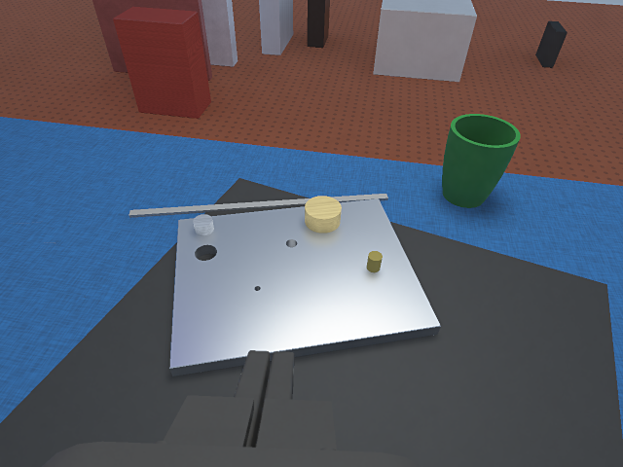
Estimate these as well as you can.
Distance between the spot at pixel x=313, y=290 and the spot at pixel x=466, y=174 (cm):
20.4
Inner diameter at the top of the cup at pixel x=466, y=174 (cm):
6.0
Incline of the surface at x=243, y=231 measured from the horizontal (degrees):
0
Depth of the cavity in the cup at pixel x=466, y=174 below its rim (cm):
8.0
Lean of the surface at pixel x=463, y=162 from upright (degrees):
3
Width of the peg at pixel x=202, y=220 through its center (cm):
1.8
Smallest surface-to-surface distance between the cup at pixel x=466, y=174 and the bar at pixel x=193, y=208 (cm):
6.3
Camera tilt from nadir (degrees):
47
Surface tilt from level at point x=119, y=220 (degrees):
0
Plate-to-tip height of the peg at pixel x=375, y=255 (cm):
1.5
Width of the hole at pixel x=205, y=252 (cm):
2.1
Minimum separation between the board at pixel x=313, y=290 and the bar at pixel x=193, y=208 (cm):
1.1
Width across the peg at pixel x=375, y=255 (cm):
1.2
